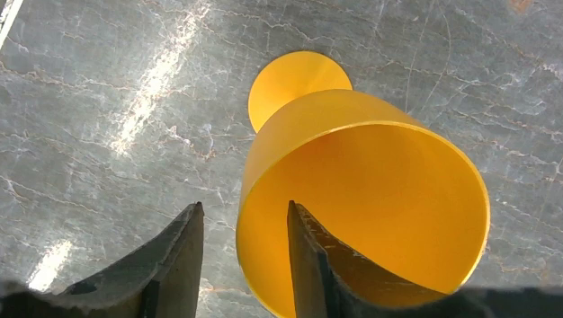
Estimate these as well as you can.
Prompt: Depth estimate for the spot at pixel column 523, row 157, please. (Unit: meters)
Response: 0.312

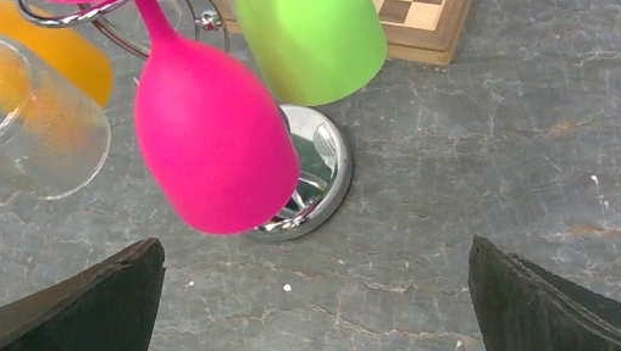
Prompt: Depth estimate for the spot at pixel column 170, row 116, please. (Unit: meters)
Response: 0.246

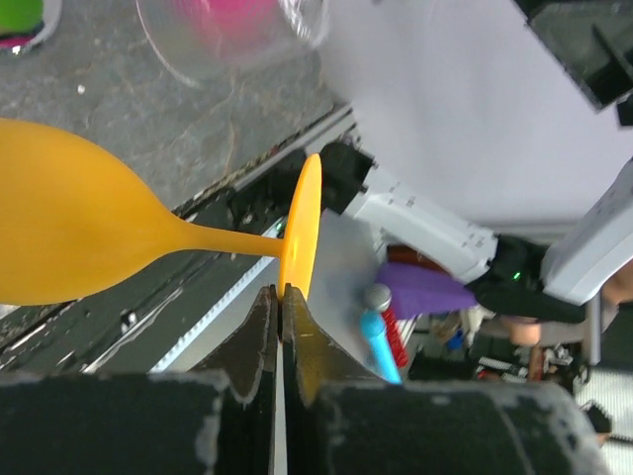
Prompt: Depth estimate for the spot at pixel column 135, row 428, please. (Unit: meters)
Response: 0.030

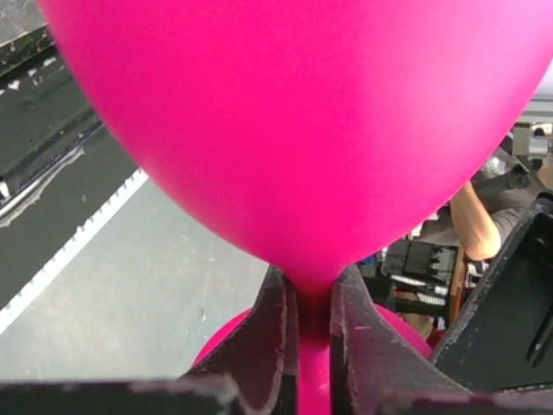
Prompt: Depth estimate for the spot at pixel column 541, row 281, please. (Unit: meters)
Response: 0.178

